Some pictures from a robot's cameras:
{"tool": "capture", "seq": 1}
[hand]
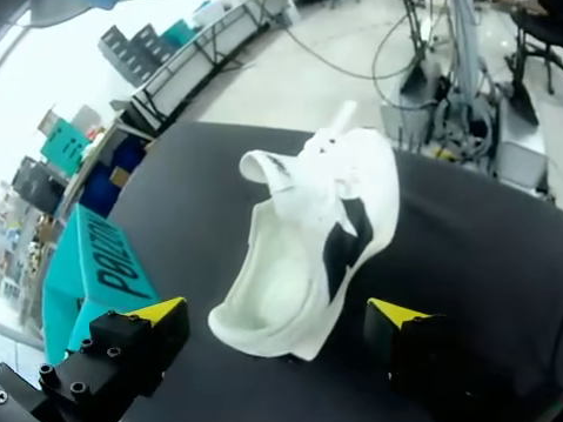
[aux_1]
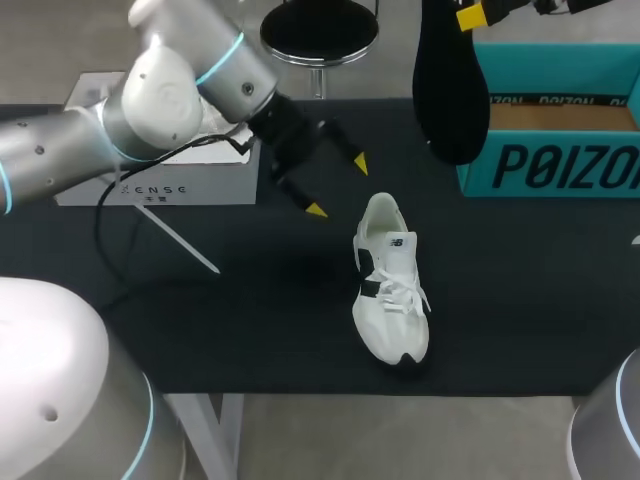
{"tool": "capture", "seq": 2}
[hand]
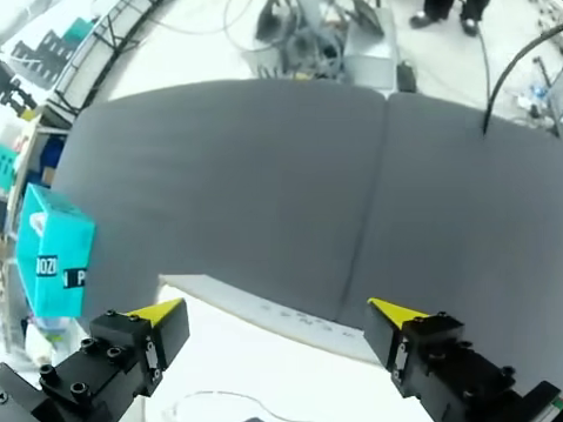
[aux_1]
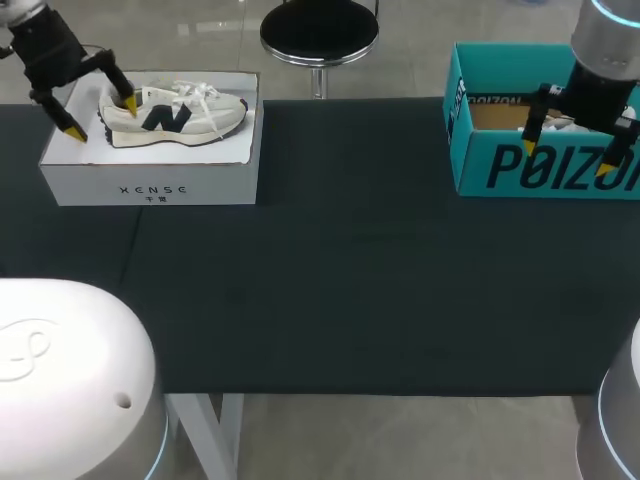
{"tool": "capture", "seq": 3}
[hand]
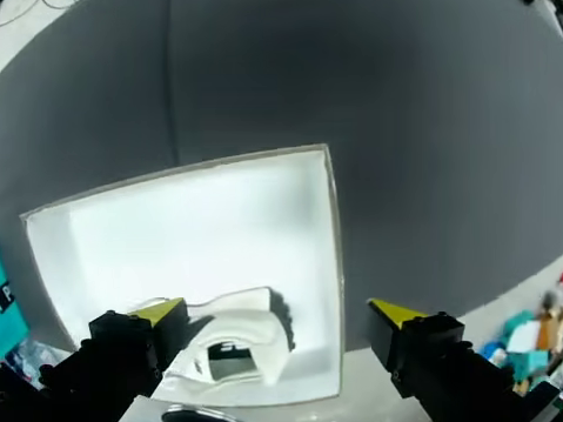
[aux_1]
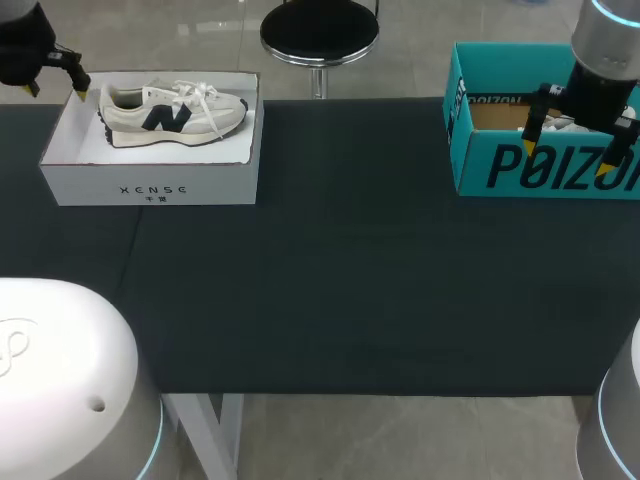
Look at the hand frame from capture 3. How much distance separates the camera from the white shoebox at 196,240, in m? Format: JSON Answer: {"estimate_m": 0.298}
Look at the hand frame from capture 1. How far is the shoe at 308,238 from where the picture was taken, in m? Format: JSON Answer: {"estimate_m": 0.196}
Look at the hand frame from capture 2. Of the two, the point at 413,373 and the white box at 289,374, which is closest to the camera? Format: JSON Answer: {"estimate": "point at 413,373"}
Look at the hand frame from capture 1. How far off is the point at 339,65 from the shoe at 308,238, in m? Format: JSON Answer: {"estimate_m": 2.162}
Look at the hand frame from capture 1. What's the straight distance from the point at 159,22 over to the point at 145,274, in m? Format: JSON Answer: {"estimate_m": 3.027}
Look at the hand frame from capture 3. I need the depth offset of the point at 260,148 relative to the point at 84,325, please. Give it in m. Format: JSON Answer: {"estimate_m": -0.052}
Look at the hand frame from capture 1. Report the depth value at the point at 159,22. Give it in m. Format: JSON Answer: {"estimate_m": 2.010}
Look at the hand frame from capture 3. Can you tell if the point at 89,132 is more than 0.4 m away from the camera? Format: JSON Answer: {"estimate": false}
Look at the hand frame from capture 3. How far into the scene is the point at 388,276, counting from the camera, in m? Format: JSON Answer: {"estimate_m": 0.315}
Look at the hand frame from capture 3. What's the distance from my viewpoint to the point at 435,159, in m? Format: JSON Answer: {"estimate_m": 0.285}
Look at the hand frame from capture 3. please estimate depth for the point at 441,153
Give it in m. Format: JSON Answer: {"estimate_m": 0.283}
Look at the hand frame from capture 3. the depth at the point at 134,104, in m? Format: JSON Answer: {"estimate_m": 0.260}
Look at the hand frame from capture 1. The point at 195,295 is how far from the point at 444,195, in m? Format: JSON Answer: {"estimate_m": 0.379}
